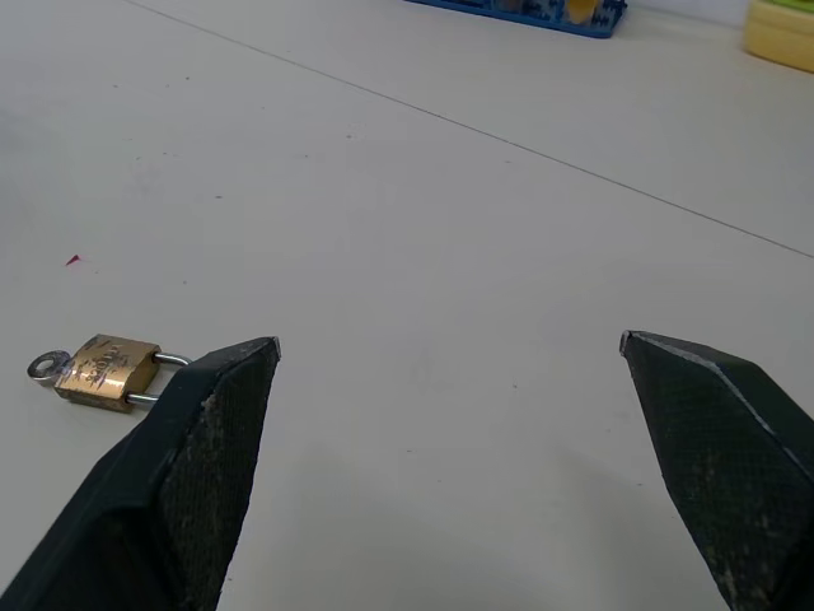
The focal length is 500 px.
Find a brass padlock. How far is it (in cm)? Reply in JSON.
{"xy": [108, 374], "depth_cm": 14.8}
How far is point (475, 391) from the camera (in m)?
0.164
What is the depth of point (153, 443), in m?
0.061
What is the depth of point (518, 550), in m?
0.122
